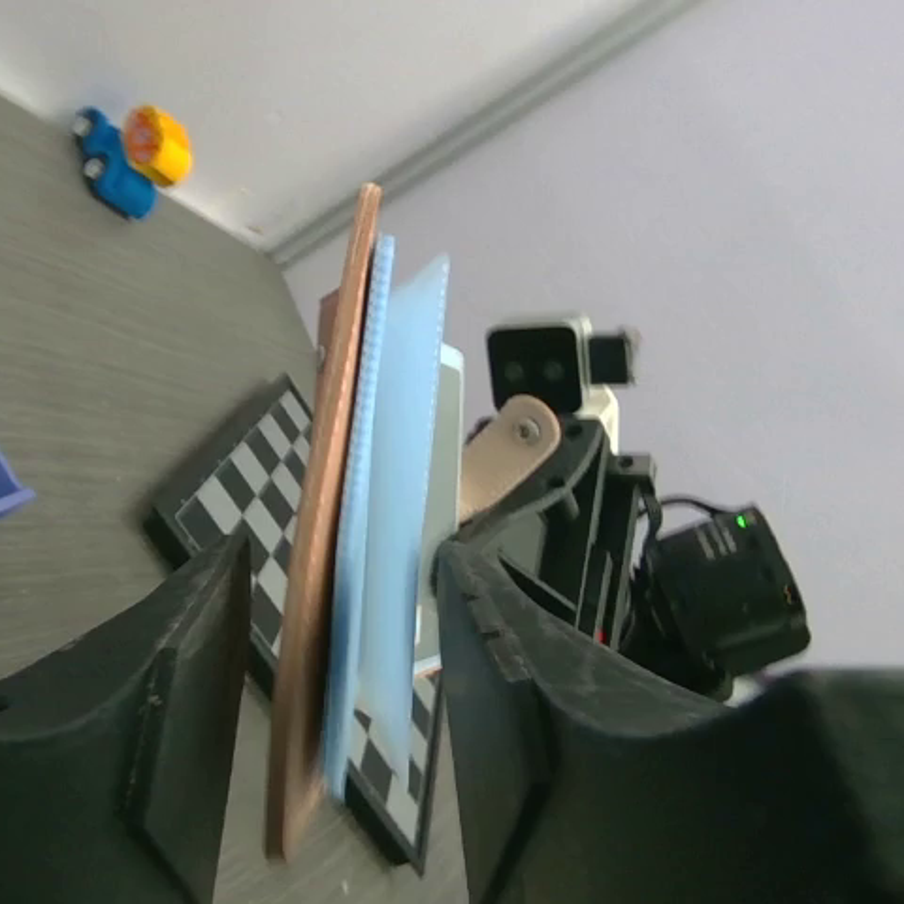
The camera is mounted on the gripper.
**Tell me how far the end effector's fingertips are from the brown cover at (334, 409).
[1] 32 millimetres
[2] 15 millimetres
[3] 152 millimetres
[4] 69 millimetres**
1

